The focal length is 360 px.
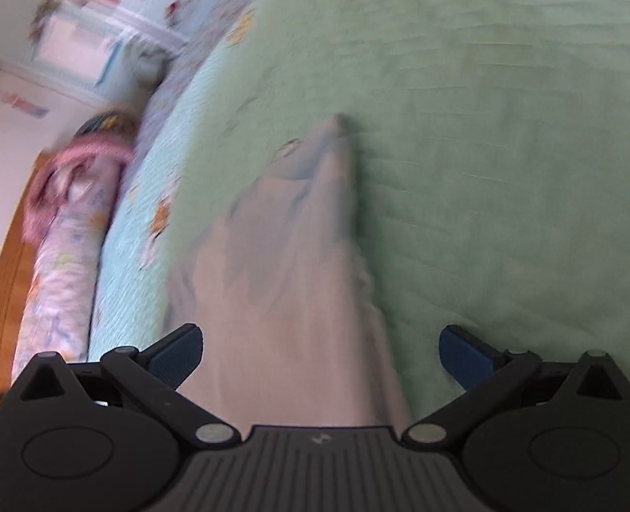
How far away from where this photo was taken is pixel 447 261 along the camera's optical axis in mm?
147

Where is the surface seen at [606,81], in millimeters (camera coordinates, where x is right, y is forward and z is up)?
(119, 98, 70)

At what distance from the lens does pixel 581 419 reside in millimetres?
53

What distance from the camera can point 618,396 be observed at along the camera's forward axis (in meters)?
0.058

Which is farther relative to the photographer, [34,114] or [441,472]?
[34,114]

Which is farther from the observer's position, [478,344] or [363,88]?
[363,88]

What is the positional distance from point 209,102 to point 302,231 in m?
0.462

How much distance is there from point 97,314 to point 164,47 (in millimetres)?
1936

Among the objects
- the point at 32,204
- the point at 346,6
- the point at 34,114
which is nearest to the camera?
the point at 346,6

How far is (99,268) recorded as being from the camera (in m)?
1.159

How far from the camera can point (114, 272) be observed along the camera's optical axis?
2.788ft

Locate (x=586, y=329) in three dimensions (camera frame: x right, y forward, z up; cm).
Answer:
(9.0, 9.4, -2.5)

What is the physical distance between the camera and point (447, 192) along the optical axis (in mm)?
155

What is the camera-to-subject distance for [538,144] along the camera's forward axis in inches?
4.84

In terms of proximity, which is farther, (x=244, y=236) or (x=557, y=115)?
(x=244, y=236)

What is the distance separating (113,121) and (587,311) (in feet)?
5.914

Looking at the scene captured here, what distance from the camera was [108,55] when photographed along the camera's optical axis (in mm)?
1944

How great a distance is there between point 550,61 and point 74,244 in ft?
4.585

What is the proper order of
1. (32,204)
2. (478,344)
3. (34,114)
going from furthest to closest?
1. (34,114)
2. (32,204)
3. (478,344)

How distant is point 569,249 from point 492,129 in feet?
0.219

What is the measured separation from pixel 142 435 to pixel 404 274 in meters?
0.131

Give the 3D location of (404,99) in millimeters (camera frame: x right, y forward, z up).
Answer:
(52, 192, 91)

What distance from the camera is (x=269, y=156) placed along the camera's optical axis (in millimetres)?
307
